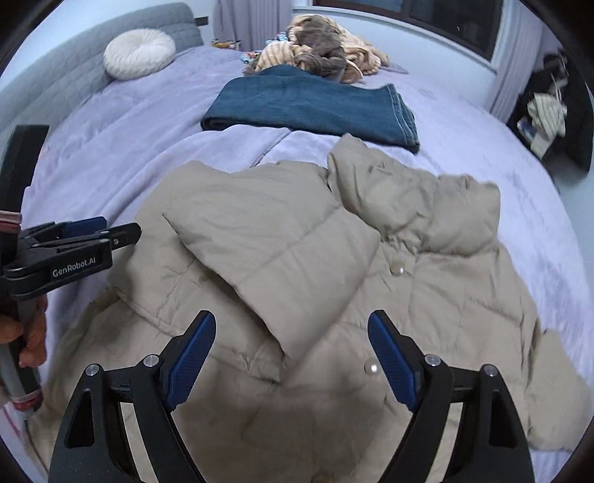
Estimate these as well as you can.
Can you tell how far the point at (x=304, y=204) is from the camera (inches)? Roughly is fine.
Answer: 8 inches
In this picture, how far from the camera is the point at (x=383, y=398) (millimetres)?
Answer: 142 millimetres
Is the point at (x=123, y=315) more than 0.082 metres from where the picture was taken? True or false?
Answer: True
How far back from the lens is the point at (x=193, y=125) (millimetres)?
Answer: 373 millimetres
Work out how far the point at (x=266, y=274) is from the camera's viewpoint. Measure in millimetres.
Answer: 161 millimetres
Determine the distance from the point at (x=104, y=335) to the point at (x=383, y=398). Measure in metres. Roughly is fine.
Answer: 0.25 metres
